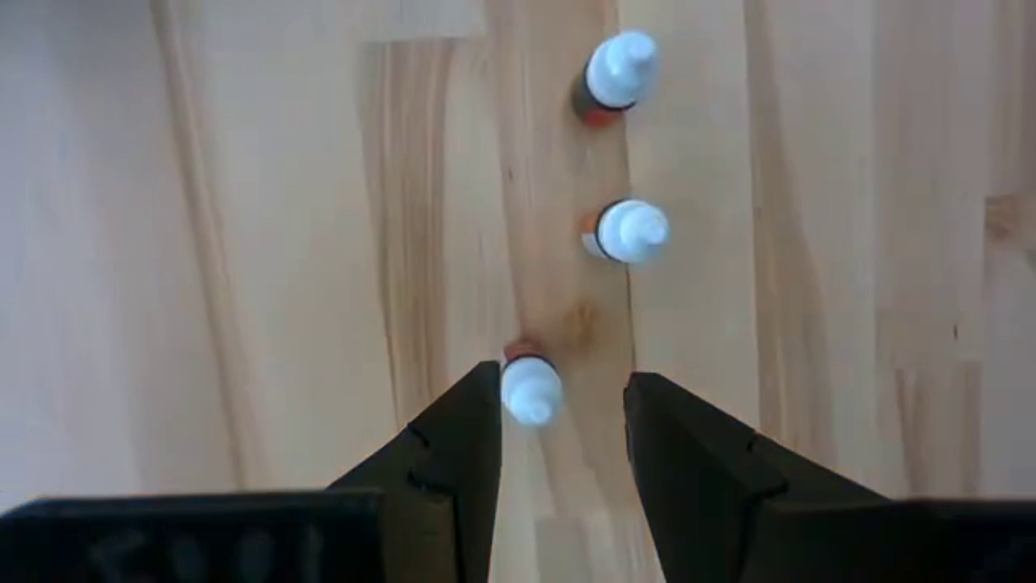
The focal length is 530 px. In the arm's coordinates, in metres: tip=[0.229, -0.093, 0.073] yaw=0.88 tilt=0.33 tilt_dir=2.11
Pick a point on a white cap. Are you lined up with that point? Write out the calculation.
White cap: at (530, 382)
Going straight down, the gripper lands at: (543, 360)
Gap right in the image ≈ -0.005 m
Gap up in the image ≈ -0.005 m
Image right, in the arm's axes = (cos(yaw), sin(yaw)) = (cos(0.88), sin(0.88)) = (0.637, 0.771)
Image up, in the arm's axes = (-sin(yaw), cos(yaw)) = (-0.771, 0.637)
Move = gap right × image right + gap up × image up = -0.005 × (0.637, 0.771) + (-0.005) × (-0.771, 0.637) = (0.001, -0.007) m
New position = tip + move = (0.229, -0.093) + (0.001, -0.007) = (0.230, -0.100) m
Distance to move = √(0.001² + (-0.007)²) = 0.007 m
Lined up (within 0.02 m)? 0.007 < 0.02, so yes
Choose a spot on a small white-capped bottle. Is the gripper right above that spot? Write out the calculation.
Small white-capped bottle: at (624, 232)
Going straight down, the gripper lands at: (543, 360)
Gap right in the image ≈ 0.020 m
Gap up in the image ≈ 0.034 m
Image right, in the arm's axes = (cos(yaw), sin(yaw)) = (cos(0.88), sin(0.88)) = (0.637, 0.771)
Image up, in the arm's axes = (-sin(yaw), cos(yaw)) = (-0.771, 0.637)
Move = gap right × image right + gap up × image up = 0.020 × (0.637, 0.771) + 0.034 × (-0.771, 0.637) = (-0.013, 0.037) m
New position = tip + move = (0.229, -0.093) + (-0.013, 0.037) = (0.216, -0.056) m
Distance to move = √((-0.013)² + 0.037²) = 0.039 m
Lined up (within 0.02 m)? 0.039 ≥ 0.02, so no
